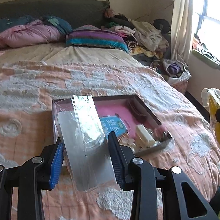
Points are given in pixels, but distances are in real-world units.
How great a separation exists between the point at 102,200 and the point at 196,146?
36.7 centimetres

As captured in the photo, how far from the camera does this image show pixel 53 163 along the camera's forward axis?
2.89 inches

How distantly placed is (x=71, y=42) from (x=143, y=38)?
1039 mm

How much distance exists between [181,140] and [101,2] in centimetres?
220.4

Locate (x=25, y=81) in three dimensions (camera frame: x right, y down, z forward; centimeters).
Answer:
(-35.7, -12.3, 47.9)

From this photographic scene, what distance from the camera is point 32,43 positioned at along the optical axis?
972mm

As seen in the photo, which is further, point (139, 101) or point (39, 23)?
point (39, 23)

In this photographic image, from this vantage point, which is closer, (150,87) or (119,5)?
(150,87)

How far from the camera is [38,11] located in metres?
1.305

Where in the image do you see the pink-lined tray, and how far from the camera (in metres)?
(143, 108), 0.459 metres

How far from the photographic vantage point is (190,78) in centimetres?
164.3

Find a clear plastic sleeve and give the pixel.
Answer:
(85,139)

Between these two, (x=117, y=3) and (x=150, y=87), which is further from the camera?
(x=117, y=3)

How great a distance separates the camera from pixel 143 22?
5.631 feet

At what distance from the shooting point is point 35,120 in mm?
337

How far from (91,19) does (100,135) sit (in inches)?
82.29

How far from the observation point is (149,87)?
2.171ft

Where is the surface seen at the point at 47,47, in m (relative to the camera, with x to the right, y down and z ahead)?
(-0.529, -0.552, 0.984)

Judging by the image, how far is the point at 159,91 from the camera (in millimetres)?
646
